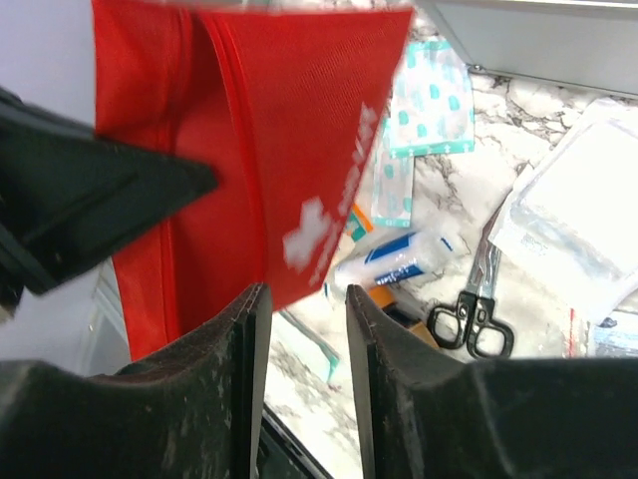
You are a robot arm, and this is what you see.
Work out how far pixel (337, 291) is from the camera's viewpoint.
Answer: 344 mm
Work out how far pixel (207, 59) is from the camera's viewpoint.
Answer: 151 mm
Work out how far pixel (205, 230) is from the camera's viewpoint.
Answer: 184 mm
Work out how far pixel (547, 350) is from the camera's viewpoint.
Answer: 266 mm
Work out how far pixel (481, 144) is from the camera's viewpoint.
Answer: 286 mm
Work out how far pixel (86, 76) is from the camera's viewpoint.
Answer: 446 mm
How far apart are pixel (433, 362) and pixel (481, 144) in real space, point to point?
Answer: 253 mm
